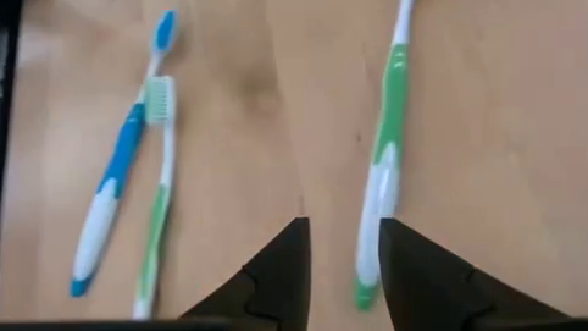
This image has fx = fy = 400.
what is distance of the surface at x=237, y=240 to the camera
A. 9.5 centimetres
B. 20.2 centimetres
B. 20.2 centimetres
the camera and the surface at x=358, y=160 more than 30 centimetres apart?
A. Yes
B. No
B. No
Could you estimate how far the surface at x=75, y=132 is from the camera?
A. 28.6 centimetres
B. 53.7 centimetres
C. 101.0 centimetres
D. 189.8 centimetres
A. 28.6 centimetres
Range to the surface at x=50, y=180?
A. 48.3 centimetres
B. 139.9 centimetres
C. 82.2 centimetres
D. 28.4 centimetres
D. 28.4 centimetres
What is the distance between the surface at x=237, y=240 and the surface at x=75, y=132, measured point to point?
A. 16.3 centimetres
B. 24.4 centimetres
A. 16.3 centimetres
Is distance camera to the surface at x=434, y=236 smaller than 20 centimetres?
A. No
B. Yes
B. Yes
